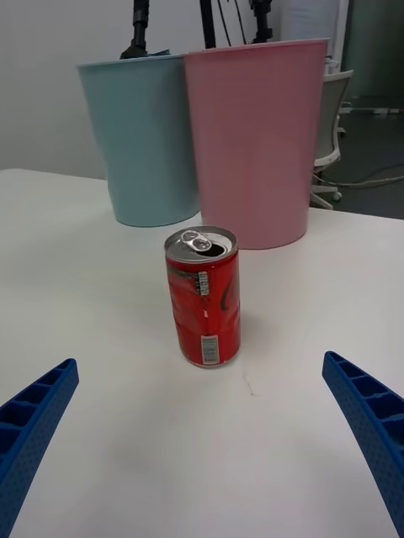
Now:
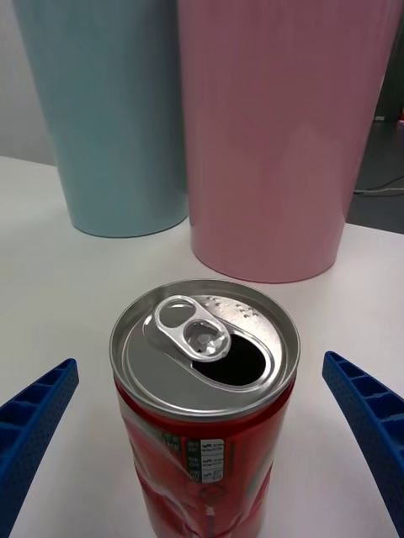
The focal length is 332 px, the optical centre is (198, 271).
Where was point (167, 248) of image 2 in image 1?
hidden
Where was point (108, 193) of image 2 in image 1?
[142, 194]
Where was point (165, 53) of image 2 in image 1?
[178, 97]
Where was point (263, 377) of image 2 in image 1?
[224, 252]
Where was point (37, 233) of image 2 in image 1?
[91, 226]
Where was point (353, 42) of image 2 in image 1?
[290, 93]
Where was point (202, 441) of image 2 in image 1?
[199, 273]
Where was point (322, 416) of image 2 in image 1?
[281, 314]
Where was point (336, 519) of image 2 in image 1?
[280, 353]
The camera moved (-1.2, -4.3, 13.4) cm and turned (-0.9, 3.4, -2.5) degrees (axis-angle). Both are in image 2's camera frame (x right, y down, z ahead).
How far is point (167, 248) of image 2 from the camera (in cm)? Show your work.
Match in image 1: hidden, so can't triangulate
Depth by eye ≈ 34.4 cm
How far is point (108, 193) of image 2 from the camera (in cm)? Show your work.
Match in image 1: (142, 194)
Lens distortion: small
Without the rotation = (142, 194) rotated by (0.9, -3.4, 2.5) degrees = (125, 185)
Shift in x = 125 − 108 = 17 px
Pixels from centre = 125 − 198 = -73 px
Depth = (focal length × move right − pixels from centre × move ahead) ÷ shift = (332 × (-1.2) − (-73) × 13.4) ÷ 17 = (-398.4 − (-978.2)) ÷ 17 = 579.8 ÷ 17 = 34.1 cm
